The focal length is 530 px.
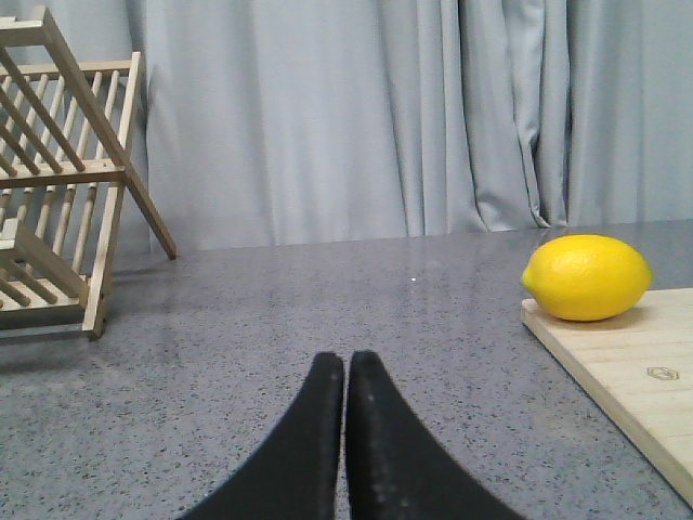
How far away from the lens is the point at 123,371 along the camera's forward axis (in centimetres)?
41.0

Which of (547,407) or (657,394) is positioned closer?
(657,394)

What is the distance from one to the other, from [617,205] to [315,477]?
32.99 inches

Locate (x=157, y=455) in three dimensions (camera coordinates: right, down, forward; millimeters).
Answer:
(-106, 122, 302)

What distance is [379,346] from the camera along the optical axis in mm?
424

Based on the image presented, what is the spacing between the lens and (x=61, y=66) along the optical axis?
0.442 metres

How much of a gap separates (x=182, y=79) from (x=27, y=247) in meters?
0.391

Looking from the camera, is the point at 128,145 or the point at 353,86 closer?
the point at 128,145

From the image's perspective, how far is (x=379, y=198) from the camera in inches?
30.25

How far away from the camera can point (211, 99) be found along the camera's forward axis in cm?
72.2

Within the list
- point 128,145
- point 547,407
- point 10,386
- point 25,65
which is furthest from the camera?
point 25,65

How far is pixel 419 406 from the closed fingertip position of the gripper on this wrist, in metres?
0.232

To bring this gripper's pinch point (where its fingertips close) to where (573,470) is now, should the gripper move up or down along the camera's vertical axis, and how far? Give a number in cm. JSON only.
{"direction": "down", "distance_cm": 8.2}

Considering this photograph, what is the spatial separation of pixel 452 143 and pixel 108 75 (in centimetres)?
45.6

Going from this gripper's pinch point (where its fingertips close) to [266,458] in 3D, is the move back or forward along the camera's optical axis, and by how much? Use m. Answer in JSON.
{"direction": "back", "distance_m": 0.042}

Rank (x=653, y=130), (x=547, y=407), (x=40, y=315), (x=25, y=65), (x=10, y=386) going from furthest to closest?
(x=653, y=130)
(x=25, y=65)
(x=40, y=315)
(x=10, y=386)
(x=547, y=407)

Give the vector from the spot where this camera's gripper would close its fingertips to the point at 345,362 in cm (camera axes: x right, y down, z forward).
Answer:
(0.0, 5.1, 24.5)

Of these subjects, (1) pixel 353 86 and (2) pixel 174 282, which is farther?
(1) pixel 353 86

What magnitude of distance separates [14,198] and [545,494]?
605 millimetres

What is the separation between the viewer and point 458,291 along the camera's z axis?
0.541 meters

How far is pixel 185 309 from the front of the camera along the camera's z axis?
54.0cm

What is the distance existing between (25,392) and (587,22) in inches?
29.61

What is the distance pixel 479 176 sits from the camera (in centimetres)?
77.1

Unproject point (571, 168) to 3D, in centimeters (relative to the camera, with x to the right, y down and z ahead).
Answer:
(31.9, -9.9, 76.5)

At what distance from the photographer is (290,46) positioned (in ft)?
2.418

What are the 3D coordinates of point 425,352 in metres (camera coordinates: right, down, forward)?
(0.059, 0.087, 0.408)

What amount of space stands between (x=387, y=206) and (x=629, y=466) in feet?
1.757
